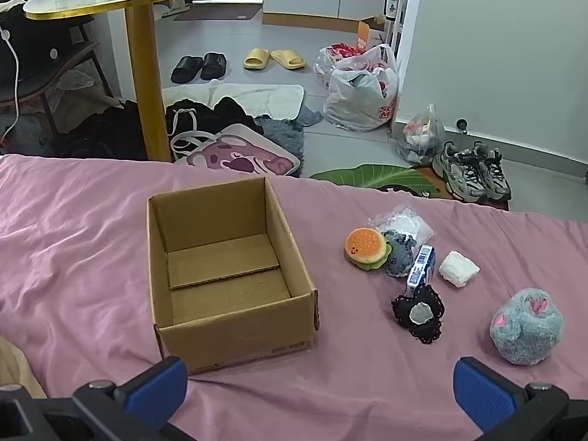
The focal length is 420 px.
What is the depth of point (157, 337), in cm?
35.5
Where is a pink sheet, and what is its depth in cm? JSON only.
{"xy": [65, 247], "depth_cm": 50.3}
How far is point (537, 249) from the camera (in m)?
0.57
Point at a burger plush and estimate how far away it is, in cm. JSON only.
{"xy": [366, 250], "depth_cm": 50.6}
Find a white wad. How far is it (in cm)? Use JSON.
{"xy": [458, 269], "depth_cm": 50.7}
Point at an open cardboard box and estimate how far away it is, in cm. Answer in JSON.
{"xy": [229, 275], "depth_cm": 49.3}
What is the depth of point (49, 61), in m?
0.98
